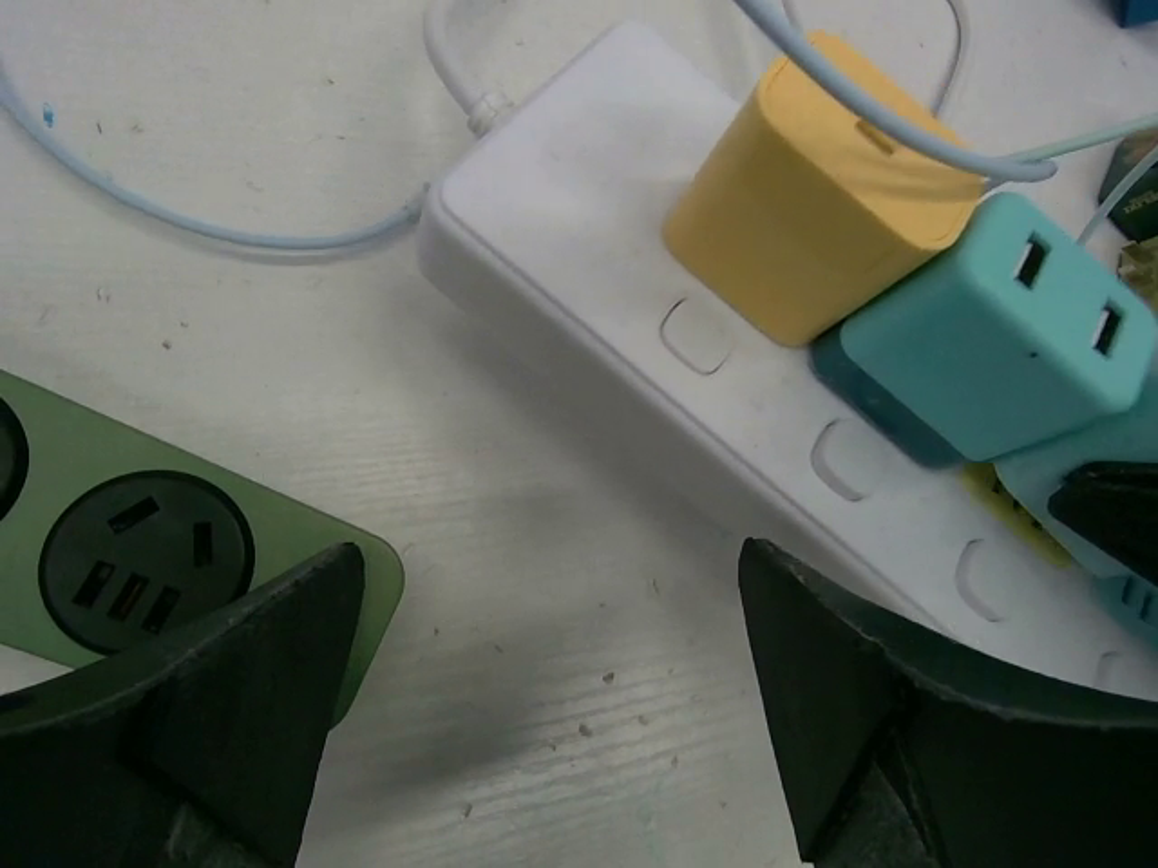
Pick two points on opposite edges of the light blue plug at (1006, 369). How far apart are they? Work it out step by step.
True size ≈ 3.9 cm
Endpoints: (922, 270), (1062, 434)
Size in pixels = sqrt((1062 - 922)^2 + (434 - 270)^2) = 216 px
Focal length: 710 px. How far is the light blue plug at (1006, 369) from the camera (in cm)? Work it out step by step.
Depth = focal length * true size / size in pixels = 710 * 3.9 / 216 = 12.8 cm
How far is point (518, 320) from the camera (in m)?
0.142
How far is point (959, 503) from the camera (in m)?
0.155
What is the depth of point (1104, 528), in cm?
13.1
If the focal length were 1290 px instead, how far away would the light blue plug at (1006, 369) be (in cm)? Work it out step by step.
Depth = focal length * true size / size in pixels = 1290 * 3.9 / 216 = 23.3 cm
